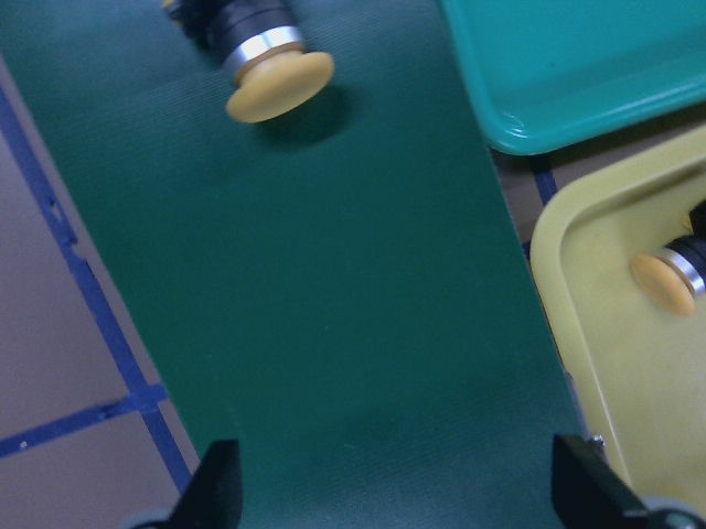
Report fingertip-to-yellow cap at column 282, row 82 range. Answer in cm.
12.4
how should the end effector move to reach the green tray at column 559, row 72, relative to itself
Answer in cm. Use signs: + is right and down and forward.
[+8.6, -14.3, +9.9]
